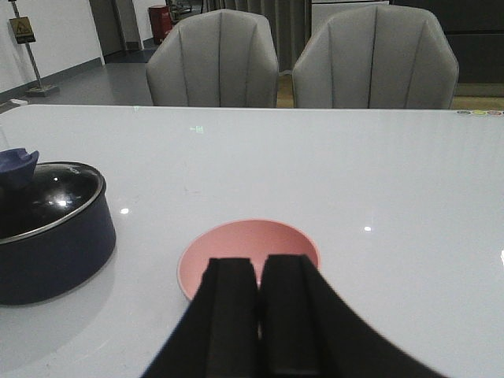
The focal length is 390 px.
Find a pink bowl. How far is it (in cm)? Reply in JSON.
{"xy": [254, 239], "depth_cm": 43.0}
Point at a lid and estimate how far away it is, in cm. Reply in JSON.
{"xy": [61, 188], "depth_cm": 46.2}
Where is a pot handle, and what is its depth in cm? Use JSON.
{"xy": [18, 163], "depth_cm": 42.7}
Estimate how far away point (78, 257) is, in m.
0.425
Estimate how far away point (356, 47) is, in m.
1.222
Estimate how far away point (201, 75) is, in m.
1.395
